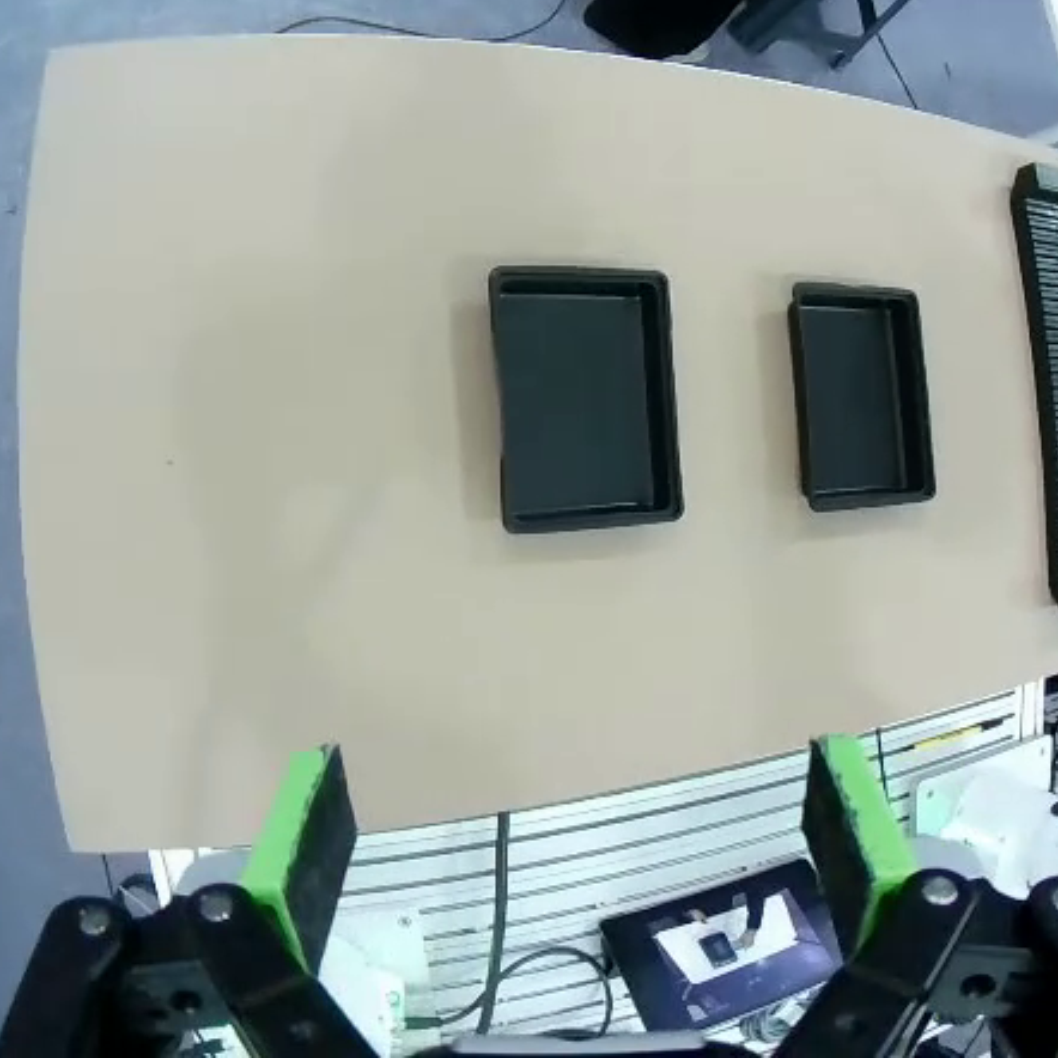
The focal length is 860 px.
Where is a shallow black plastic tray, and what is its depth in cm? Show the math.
Pixel: (580, 333)
Endpoints: (578, 269), (593, 527)
Size in the image = sqrt((593 - 578)**2 + (527 - 269)**2) = 258 px
Actual size ~ 18.9 cm
Distance = focal length * actual size / size in the image = 860 * 18.9 / 258 = 63.0 cm
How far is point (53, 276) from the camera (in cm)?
51.3
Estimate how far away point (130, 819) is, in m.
0.53
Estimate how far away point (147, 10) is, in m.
1.28
